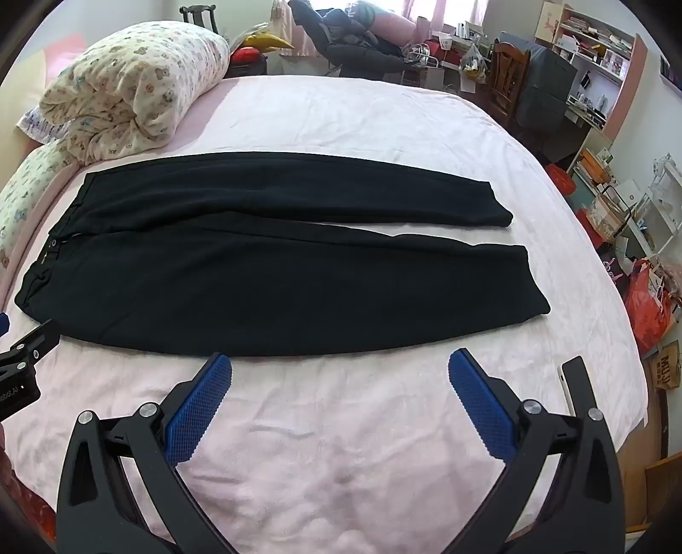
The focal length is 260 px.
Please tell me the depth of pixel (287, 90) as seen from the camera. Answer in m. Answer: 0.776
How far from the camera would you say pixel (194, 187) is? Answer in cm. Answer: 44.2
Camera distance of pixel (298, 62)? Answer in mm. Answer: 1672
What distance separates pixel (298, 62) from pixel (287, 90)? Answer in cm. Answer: 148.2
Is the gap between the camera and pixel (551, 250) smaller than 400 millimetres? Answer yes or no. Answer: no
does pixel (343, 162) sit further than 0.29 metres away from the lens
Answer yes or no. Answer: yes
